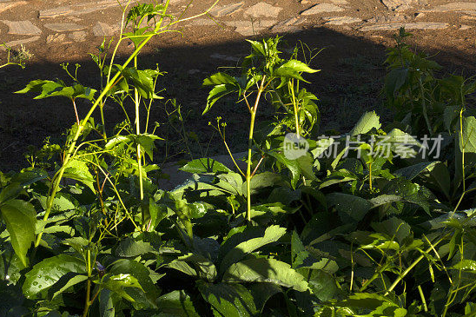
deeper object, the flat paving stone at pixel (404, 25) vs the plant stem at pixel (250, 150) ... flat paving stone
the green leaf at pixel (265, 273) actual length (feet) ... 0.3
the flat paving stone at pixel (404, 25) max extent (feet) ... 1.1
